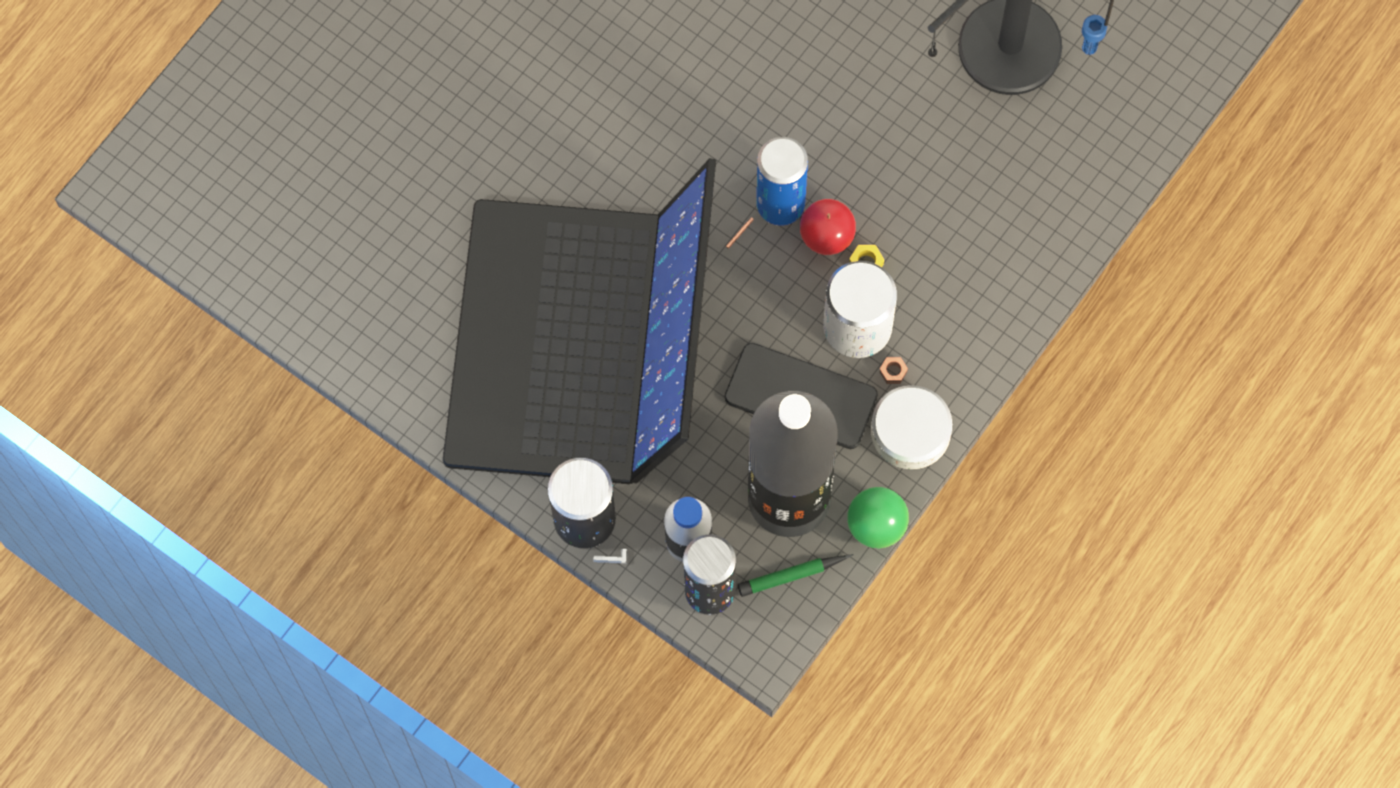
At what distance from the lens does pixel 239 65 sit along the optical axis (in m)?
3.773

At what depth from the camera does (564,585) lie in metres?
4.265

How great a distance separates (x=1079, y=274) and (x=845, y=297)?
0.288 m

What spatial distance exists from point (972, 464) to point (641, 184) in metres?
0.780

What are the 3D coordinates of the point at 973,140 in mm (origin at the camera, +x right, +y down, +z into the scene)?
(300, -278, 3740)

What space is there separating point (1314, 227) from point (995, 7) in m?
0.814

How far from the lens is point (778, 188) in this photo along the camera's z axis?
11.813 ft

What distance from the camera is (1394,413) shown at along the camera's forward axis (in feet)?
14.195

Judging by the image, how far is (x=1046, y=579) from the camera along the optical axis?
426.4cm

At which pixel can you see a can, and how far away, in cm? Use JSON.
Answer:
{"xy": [709, 574], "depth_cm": 345.3}

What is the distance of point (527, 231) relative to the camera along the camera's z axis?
12.132 feet

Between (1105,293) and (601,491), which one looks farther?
(1105,293)

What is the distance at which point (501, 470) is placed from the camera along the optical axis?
3.617 m

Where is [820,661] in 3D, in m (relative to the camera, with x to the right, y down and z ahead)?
(0.150, 0.332, 4.234)

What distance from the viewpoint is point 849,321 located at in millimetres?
3562

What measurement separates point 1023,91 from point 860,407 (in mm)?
407

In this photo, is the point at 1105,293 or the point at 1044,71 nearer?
the point at 1044,71
